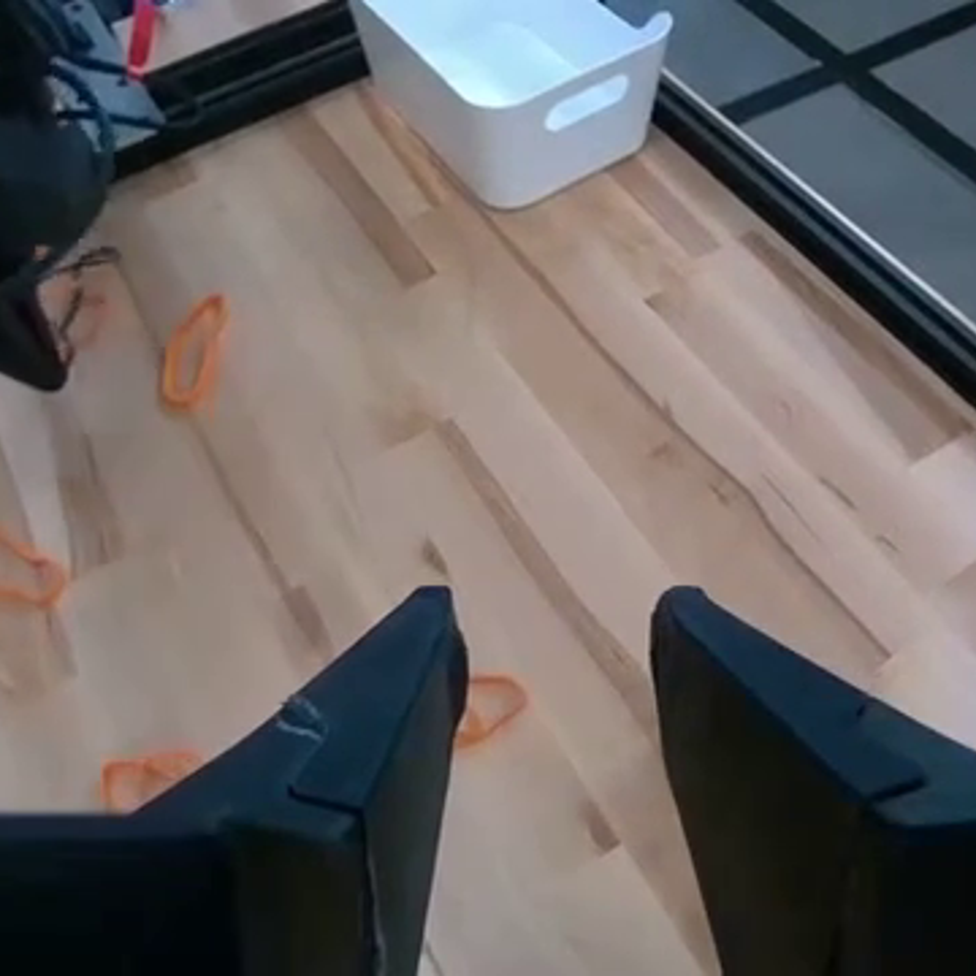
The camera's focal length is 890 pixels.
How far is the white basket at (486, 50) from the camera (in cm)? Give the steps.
Physical size ≈ 17.4 cm
Edge pixels: (391, 104), (652, 104)
Apparent size = 652 − 391 = 261 px
Depth = focal length × physical size ÷ apparent size = 890 × 17.4 ÷ 261 = 59.3 cm
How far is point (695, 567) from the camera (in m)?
0.418
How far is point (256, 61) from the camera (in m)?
0.637
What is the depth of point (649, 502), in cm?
43.7
